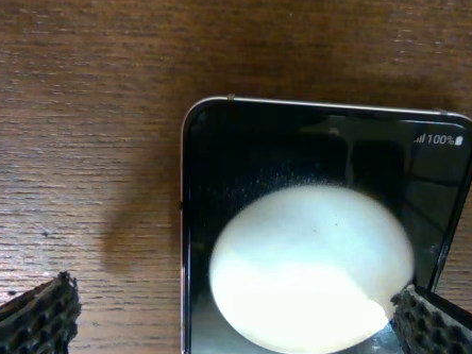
**Question:** Is the closest approach of the TCP's axis to the phone at 266,146 within 1 inch? True or false?
**Answer:** false

**Question:** How far is the phone at 266,146 from me, looking through this camera? Round it.
**Answer:** I'd say 3 inches.

